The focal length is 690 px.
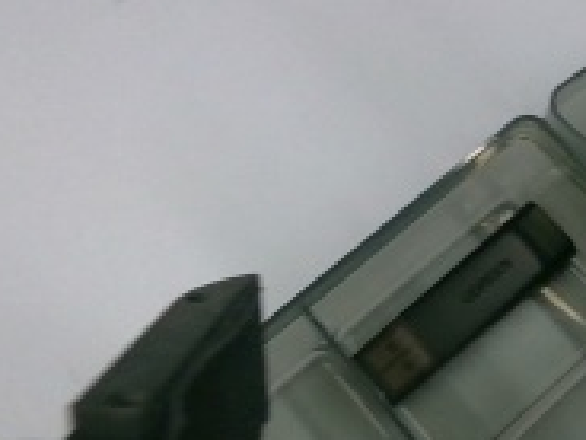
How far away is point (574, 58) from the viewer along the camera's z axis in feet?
0.635

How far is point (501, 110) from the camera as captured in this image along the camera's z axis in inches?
7.54

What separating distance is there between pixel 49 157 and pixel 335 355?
99 millimetres

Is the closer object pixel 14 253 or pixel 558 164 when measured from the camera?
pixel 558 164

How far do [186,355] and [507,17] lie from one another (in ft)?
0.529

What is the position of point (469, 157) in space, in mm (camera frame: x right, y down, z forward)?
(48, -17, 187)

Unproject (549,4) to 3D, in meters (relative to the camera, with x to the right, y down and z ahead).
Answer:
(0.076, -0.065, 0.201)

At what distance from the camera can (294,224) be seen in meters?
0.190

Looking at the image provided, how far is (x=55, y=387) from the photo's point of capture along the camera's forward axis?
18.6cm

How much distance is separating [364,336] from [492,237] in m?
0.041

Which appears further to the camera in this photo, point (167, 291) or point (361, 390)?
point (167, 291)

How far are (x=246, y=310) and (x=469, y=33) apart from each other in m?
0.138

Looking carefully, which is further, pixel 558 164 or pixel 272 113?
pixel 272 113

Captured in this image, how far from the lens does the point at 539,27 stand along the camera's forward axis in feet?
0.652

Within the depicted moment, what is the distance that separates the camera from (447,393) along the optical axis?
165 mm

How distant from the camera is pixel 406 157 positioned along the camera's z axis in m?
0.191

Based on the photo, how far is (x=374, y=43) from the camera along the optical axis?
0.206m

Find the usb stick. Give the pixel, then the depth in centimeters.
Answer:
[472, 294], 16.5 centimeters
